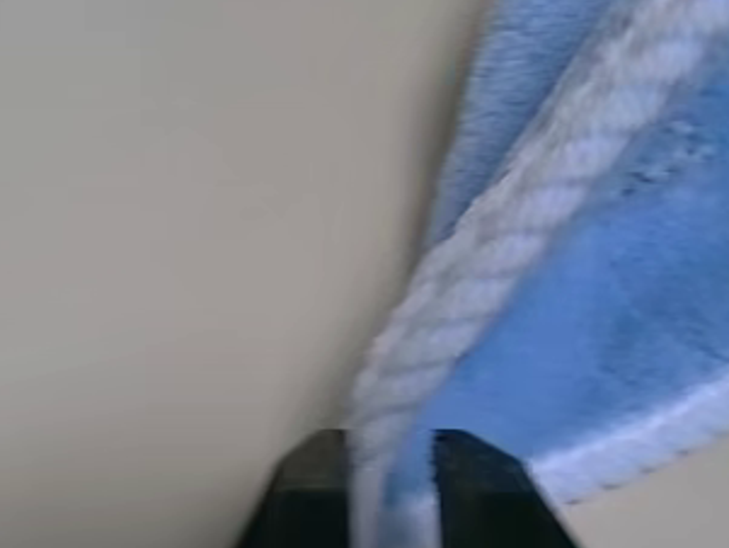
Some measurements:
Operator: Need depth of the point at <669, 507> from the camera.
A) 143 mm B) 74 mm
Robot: A) 143 mm
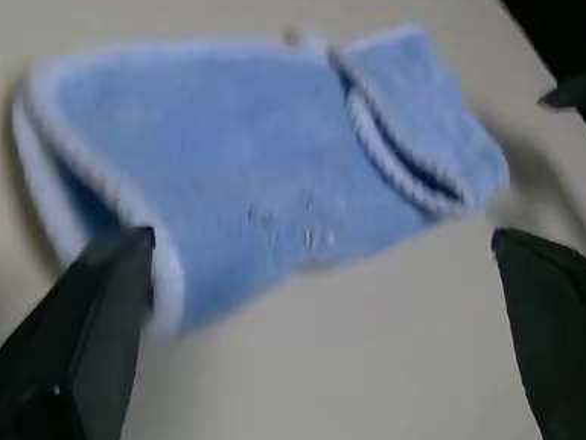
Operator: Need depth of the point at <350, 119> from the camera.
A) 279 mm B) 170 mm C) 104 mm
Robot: A) 279 mm
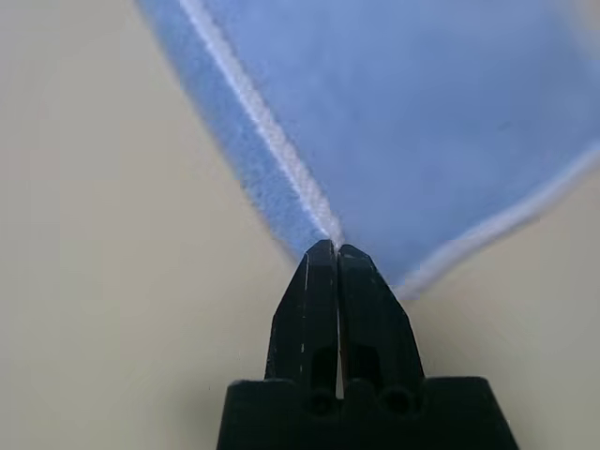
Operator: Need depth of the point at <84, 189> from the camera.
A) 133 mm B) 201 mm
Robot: A) 133 mm
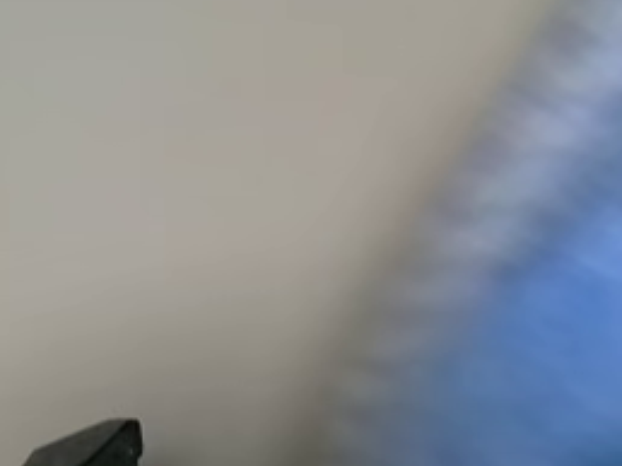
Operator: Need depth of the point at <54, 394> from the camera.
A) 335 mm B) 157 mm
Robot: B) 157 mm
